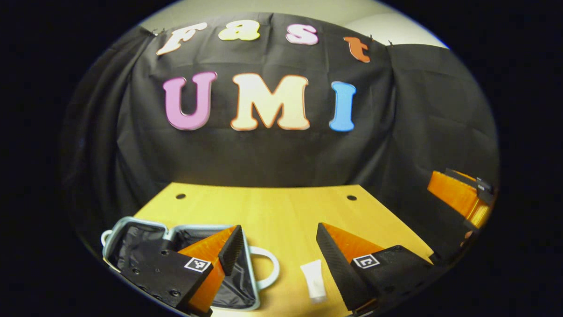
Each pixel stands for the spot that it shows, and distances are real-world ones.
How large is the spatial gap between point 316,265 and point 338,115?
0.70 metres

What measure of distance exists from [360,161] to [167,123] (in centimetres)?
105.4

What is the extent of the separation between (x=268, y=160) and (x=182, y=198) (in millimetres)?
449

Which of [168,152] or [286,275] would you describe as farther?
[168,152]

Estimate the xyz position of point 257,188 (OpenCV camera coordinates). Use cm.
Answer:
(-11.5, 16.4, 70.3)

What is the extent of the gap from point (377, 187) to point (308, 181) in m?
0.56

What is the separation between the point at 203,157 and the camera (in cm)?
63.7

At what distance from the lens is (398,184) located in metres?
0.77

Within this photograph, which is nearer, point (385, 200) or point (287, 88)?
point (287, 88)

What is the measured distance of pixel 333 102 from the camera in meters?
0.64

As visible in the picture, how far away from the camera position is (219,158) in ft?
2.14

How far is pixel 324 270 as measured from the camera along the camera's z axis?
0.27 meters

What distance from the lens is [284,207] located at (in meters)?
0.56

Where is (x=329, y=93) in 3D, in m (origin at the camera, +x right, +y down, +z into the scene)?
(0.227, -0.350, 0.623)

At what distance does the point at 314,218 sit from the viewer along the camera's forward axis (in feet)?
1.64

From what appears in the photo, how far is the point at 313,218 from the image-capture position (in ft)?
1.63

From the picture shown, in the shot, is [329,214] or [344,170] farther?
[344,170]
